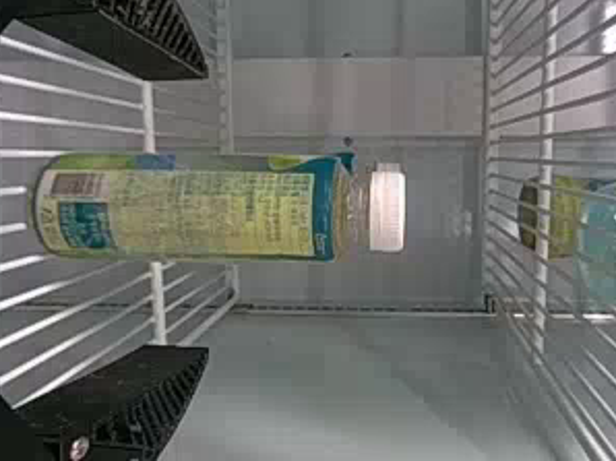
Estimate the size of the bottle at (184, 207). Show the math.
Real span ≈ 17.9 cm
Endpoints: (32, 207), (404, 207)
Span in the image = 404 − 32 = 372 px
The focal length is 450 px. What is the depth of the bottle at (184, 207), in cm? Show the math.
Depth = focal length × real span ÷ span in the image = 450 × 17.9 ÷ 372 = 21.7 cm
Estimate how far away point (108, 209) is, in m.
0.211
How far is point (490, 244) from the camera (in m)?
0.487
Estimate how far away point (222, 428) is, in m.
0.278
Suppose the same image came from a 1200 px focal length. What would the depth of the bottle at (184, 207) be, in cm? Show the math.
Depth = focal length × real span ÷ span in the image = 1200 × 17.9 ÷ 372 = 57.7 cm
